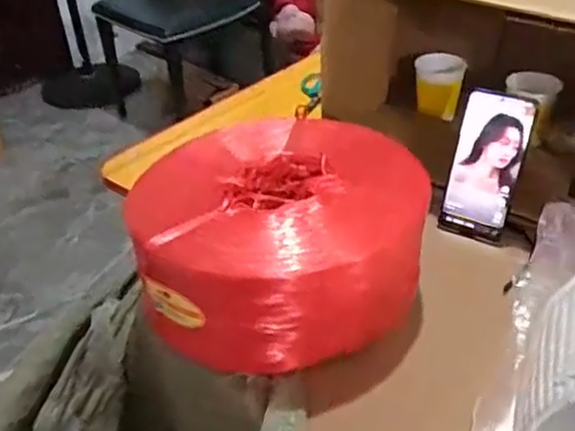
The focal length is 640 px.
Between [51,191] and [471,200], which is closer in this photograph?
[471,200]

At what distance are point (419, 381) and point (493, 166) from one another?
0.271 metres

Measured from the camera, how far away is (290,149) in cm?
67.5

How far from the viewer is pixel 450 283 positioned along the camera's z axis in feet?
2.592

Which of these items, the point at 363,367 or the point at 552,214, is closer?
the point at 552,214

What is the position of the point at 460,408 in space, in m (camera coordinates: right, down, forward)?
(0.206, 0.230, 0.763)

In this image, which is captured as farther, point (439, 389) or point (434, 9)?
point (434, 9)

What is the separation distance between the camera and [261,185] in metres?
0.644

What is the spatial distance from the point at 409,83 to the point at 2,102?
196.5 centimetres

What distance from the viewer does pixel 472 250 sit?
2.553 ft

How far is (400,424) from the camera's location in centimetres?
75.8

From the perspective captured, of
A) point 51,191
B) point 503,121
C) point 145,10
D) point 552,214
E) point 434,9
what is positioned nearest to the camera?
point 552,214

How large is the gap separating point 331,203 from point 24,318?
1333 mm

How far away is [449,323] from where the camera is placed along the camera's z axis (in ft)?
2.558

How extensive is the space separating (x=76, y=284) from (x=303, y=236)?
1.397 metres

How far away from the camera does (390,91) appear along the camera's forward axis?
100.2cm

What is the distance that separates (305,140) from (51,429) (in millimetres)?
427

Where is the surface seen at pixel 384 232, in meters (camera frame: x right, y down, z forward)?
(0.085, 0.015, 0.561)

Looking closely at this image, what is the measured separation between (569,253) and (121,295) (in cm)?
48.7

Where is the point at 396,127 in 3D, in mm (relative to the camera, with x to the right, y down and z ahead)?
(175, -142, 1031)

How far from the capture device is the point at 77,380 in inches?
28.45

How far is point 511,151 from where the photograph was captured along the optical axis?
0.708m

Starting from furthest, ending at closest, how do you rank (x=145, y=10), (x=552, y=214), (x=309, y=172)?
1. (x=145, y=10)
2. (x=309, y=172)
3. (x=552, y=214)
